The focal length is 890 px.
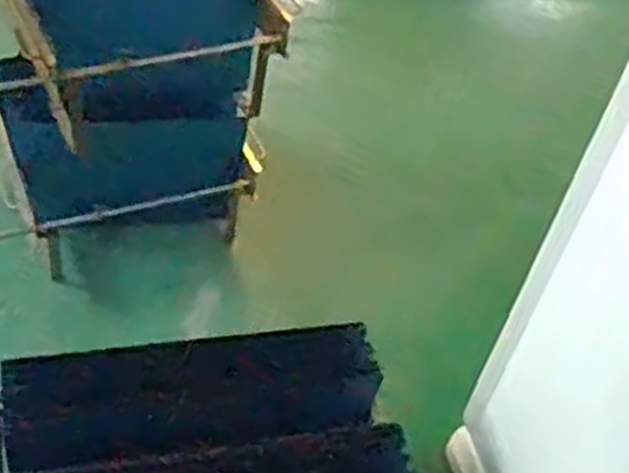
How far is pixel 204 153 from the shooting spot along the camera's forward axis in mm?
2001

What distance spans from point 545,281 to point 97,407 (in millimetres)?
745

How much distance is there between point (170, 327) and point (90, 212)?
1.139 ft

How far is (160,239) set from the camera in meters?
2.07

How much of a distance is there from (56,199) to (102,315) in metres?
0.31

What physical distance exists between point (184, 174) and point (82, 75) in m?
0.33

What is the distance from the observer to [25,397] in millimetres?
1406

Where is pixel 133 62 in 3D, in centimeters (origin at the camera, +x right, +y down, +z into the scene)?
(-38.5, -37.1, 187.0)

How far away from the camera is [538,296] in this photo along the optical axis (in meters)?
1.49

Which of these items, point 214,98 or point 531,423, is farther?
point 214,98

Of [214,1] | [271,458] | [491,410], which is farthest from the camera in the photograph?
[214,1]

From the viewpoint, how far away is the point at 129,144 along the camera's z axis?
1.96m

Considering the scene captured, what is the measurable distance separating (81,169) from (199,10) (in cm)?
43.5

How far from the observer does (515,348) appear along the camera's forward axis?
1560 millimetres

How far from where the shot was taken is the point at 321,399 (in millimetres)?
1484

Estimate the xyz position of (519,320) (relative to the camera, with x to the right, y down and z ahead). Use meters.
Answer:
(0.335, 0.140, 1.556)

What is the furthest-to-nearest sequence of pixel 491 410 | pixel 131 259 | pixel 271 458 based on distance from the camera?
pixel 131 259 → pixel 491 410 → pixel 271 458

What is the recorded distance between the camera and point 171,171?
79.15 inches

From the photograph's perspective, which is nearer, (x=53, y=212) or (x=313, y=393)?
(x=313, y=393)

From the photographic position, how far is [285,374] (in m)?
1.48

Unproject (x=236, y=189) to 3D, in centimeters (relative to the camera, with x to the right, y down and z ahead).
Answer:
(-18.2, -10.9, 205.7)

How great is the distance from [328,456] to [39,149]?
94.4cm

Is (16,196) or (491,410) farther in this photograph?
(16,196)
